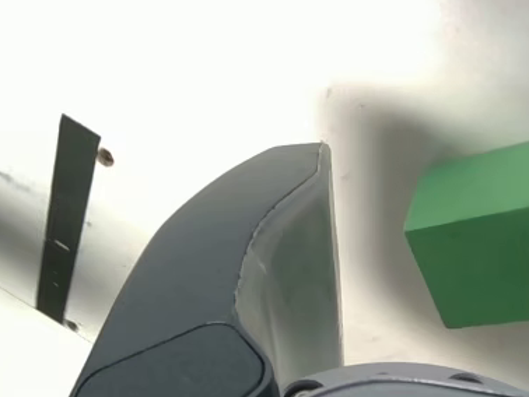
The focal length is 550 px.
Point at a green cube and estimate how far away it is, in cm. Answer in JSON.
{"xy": [491, 234], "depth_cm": 15.4}
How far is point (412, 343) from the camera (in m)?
0.243
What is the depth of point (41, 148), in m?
0.250
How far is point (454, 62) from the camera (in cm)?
17.2
